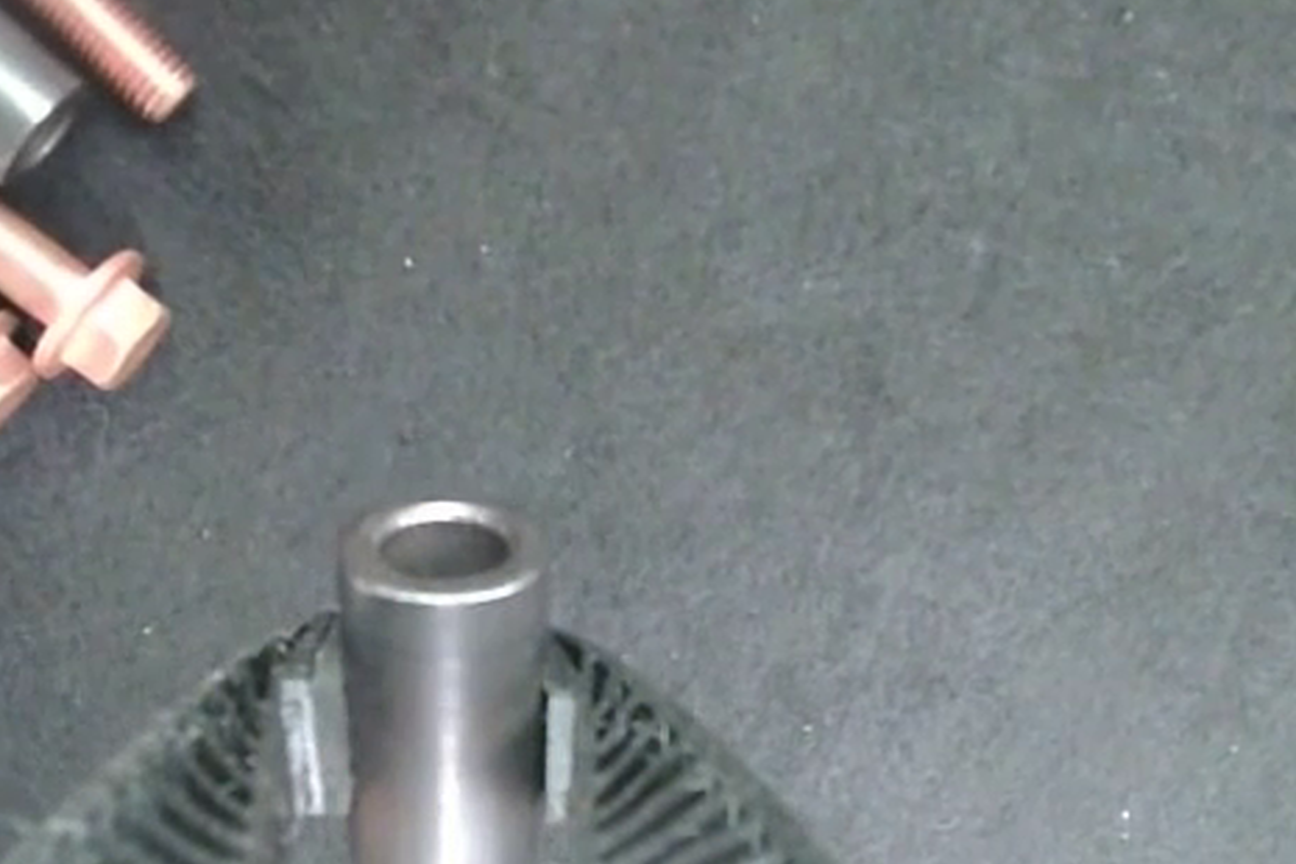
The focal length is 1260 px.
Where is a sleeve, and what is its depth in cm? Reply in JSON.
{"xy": [444, 648], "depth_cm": 11.2}
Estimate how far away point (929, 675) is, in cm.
20.4
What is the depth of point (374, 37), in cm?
17.8
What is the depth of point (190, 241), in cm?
18.5
